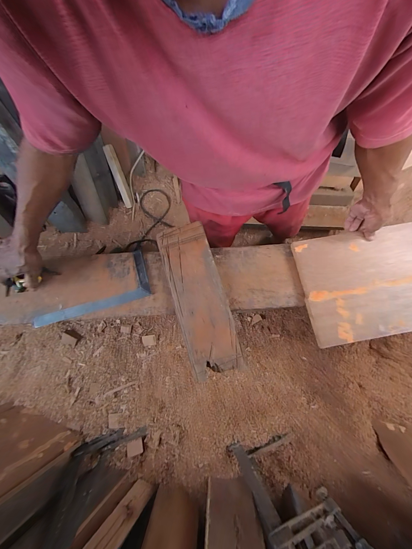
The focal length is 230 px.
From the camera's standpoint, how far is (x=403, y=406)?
0.685m

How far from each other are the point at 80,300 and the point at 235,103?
0.581 metres

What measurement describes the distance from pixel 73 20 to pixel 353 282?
2.216 ft

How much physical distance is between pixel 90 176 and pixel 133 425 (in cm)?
114.7

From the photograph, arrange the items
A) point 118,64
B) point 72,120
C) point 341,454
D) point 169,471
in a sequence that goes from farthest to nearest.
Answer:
1. point 169,471
2. point 341,454
3. point 72,120
4. point 118,64

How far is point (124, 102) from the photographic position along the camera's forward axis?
0.239 m

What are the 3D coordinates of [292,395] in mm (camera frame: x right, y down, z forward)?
(270, 381, 725)

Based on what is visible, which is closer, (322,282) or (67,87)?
(67,87)

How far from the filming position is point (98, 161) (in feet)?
3.919

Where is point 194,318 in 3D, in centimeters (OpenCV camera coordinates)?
(-2.9, 10.8, 56.8)

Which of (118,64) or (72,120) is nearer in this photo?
(118,64)

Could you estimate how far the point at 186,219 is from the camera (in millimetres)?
1380

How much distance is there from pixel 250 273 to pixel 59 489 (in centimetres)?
79.1

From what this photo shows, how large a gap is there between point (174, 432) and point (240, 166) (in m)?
0.755

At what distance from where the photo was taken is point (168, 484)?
671mm

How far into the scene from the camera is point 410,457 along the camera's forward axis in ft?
1.874

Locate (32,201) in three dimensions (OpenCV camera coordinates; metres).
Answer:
(-0.339, -0.143, 0.451)

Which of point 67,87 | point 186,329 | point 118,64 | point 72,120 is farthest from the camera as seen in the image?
point 186,329

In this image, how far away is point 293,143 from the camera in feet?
0.980

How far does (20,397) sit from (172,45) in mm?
1057

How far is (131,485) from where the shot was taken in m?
0.685

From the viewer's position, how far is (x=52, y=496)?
61.4cm

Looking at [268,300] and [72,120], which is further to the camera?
[268,300]
